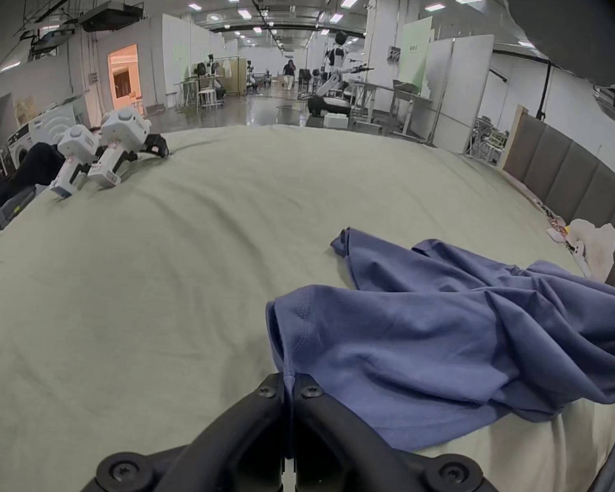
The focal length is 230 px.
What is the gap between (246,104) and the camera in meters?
4.597

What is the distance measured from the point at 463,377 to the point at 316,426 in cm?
17.1

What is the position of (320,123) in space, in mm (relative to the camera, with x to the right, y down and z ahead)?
(213, -1852, 3235)

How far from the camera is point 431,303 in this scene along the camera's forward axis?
7.68 inches

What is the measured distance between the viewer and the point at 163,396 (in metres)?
0.132

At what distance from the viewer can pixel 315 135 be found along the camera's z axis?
72.3 cm

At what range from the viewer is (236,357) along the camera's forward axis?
0.169 metres

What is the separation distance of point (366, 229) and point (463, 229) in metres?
0.211

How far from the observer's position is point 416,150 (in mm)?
772

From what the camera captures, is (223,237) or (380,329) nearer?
(380,329)

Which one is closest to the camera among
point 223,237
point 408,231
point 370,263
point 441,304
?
point 441,304

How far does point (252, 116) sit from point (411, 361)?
422.3 centimetres

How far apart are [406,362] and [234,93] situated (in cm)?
754.2

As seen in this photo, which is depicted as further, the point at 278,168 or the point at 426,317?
the point at 278,168

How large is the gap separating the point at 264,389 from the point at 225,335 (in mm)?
116

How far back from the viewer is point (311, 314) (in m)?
0.162

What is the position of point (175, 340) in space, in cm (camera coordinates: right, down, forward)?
(-11.6, 8.1, 17.1)

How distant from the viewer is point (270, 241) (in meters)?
0.284

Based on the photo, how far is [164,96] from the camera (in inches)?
181.05

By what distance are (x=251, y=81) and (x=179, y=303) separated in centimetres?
751.6

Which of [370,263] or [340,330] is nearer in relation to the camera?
[340,330]

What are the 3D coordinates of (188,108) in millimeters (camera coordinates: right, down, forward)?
(-2692, -3344, 4485)

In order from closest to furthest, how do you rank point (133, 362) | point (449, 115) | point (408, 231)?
point (133, 362), point (408, 231), point (449, 115)
